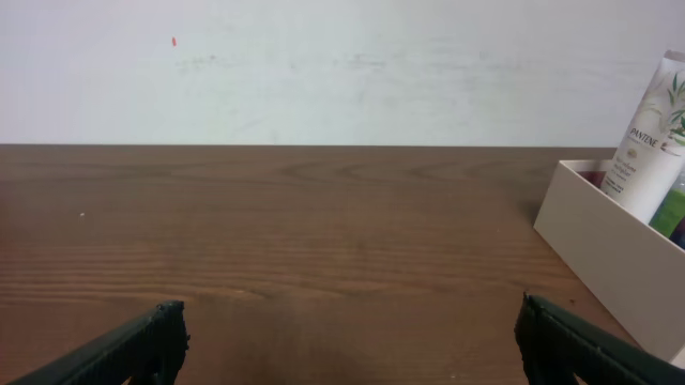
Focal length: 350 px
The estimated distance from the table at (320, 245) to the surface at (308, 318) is 3.8 inches.
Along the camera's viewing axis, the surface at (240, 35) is 20.1 inches out.
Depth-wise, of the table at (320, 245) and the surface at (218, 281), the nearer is the surface at (218, 281).
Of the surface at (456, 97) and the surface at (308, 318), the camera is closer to the surface at (308, 318).
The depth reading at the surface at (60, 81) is 20.6 inches.
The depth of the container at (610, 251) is 12.2 inches.
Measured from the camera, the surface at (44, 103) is 21.2 inches away.
